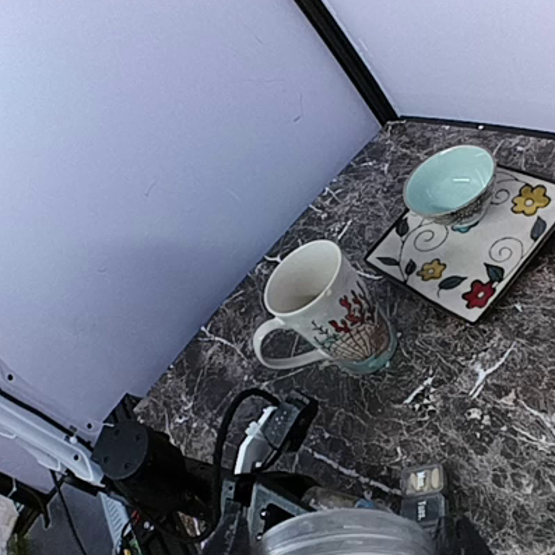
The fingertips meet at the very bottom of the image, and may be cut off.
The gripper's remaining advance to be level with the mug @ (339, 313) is 0.34 m.
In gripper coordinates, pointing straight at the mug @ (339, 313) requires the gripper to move down.
